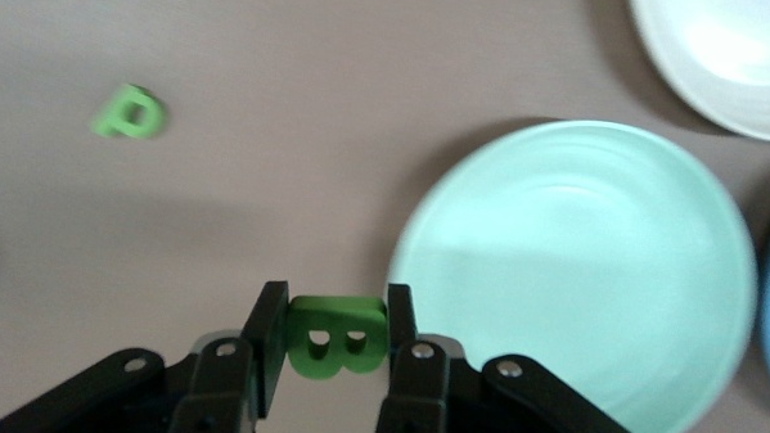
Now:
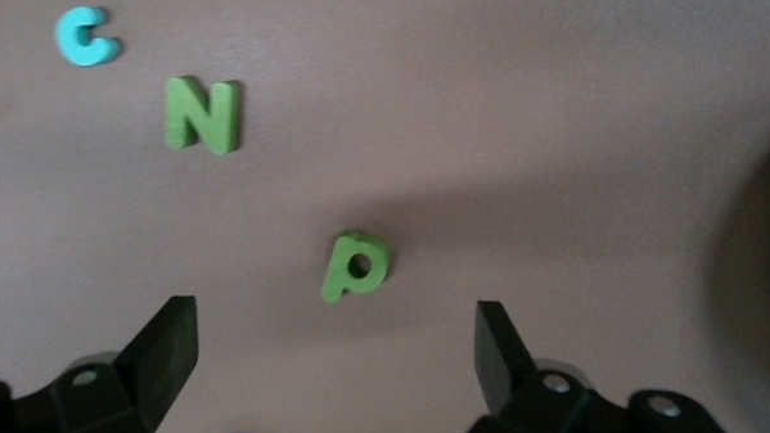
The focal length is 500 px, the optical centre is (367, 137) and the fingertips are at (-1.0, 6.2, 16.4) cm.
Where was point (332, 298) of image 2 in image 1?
[96, 130]
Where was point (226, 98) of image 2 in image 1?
out of view
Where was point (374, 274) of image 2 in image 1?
[143, 126]
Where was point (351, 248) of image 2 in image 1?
[131, 96]
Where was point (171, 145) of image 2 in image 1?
out of view
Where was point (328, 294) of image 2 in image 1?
[94, 125]
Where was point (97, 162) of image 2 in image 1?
out of view
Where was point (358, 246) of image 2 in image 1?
[138, 96]
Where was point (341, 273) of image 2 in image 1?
[114, 112]
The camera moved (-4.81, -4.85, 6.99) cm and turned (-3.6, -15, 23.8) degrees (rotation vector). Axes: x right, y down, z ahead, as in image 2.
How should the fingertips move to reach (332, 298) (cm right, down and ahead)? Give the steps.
In image 1: (96, 130)
Lens distortion: small
With the camera's turn undone = (96, 130) rotated by (3.6, 15, -23.8) degrees = (256, 176)
Parallax in y = 176 − 298 = -122 px
Pixels from centre = 176 − 137 = 39 px
Depth = (focal length × move down − pixels from centre × move ahead) ÷ parallax = (500 × (-4.85) − 39 × 6.99) ÷ (-122) = (-2425 − 272.61) ÷ (-122) = -2697.61 ÷ (-122) = 22.1 cm
Right of the camera = (x − centre x) × depth ÷ focal length = (332 − 367) × 22.1 ÷ 500 = -1.5 cm
Down from the camera = (y − centre y) × depth ÷ focal length = (298 − 137) × 22.1 ÷ 500 = 7.1 cm
Offset = (right, down, depth) − fingertips = (-1.5, 7.1, 22.1) − (-1.0, 6.2, 16.4) = (-0.5, 0.9, 5.7) cm
Between the fingers? no
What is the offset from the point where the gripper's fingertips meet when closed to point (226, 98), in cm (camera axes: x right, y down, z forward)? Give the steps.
In image 1: out of view, so can't triangulate
Estimated depth ≈ 20.9 cm
Right of the camera = (x − centre x) × depth ÷ focal length = (226 − 367) × 20.9 ÷ 500 = -5.9 cm
Down from the camera = (y − centre y) × depth ÷ focal length = (98 − 137) × 20.9 ÷ 500 = -1.6 cm
Offset = (right, down, depth) − fingertips = (-5.9, -1.6, 20.9) − (-1.0, 6.2, 16.4) = (-4.9, -7.8, 4.5) cm
Between the fingers? no
